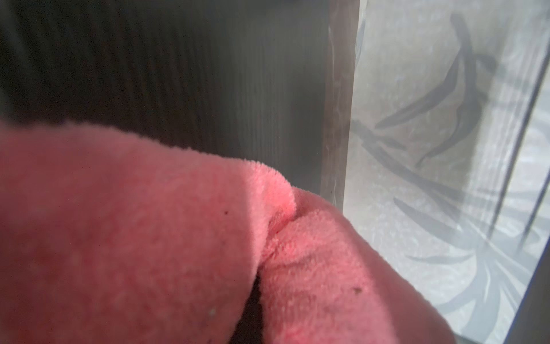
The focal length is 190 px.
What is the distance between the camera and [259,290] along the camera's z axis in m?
0.077

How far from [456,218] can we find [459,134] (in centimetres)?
13.7

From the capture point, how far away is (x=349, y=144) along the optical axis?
39.5 cm

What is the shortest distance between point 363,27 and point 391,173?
0.248 metres

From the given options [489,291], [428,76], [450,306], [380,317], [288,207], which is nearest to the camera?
[380,317]

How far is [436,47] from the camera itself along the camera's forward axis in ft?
0.967

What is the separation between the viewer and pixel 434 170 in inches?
13.21

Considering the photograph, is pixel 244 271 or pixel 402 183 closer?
pixel 244 271

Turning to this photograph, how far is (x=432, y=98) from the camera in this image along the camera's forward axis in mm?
312

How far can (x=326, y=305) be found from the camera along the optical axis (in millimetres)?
66

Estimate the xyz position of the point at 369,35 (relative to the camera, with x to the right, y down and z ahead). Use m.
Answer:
(0.173, -0.221, 0.333)

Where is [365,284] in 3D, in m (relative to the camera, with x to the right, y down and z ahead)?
(0.035, 0.038, 0.070)

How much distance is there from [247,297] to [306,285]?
0.072 ft

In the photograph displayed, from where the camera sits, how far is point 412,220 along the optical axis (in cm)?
37.3

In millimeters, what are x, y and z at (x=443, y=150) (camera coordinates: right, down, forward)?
(292, -35, 322)

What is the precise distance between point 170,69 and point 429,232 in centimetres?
47.0

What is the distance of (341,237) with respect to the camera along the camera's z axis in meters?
0.084

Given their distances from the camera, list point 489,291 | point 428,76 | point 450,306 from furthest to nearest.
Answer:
point 450,306 → point 489,291 → point 428,76

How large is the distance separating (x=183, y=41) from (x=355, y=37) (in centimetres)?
32.2

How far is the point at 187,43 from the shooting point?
0.069 metres

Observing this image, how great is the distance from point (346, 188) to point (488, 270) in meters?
0.261

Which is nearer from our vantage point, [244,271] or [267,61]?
[244,271]

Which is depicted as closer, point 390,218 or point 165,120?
point 165,120
